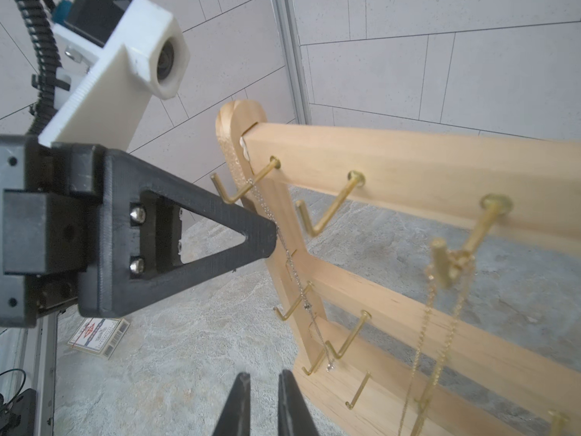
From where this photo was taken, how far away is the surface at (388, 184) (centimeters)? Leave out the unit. 9.5
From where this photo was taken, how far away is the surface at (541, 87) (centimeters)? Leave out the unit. 37.2
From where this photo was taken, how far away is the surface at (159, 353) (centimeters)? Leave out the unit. 36.4
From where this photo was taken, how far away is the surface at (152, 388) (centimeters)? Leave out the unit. 32.9
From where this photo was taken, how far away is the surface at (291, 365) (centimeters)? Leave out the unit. 31.5
